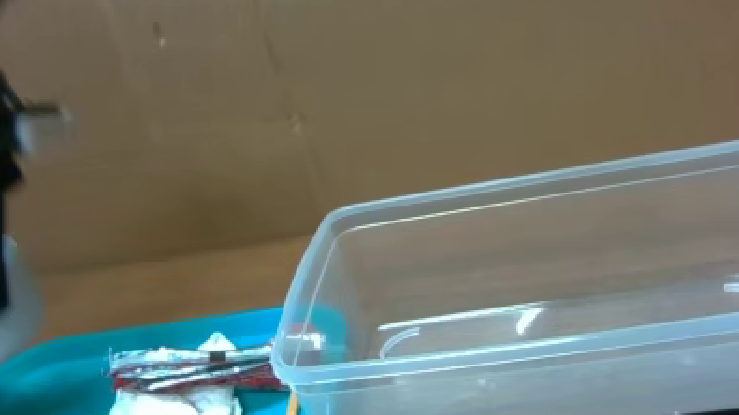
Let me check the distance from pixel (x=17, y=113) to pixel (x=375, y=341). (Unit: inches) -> 10.5 inches
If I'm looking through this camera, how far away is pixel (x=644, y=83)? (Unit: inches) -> 21.9 inches
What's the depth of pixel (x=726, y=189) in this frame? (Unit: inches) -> 15.3 inches
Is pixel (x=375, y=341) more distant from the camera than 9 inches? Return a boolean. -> true
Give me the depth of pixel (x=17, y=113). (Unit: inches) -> 13.9 inches
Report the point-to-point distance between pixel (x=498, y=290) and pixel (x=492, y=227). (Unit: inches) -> 2.0 inches
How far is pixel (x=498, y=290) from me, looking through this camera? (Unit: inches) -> 17.2 inches
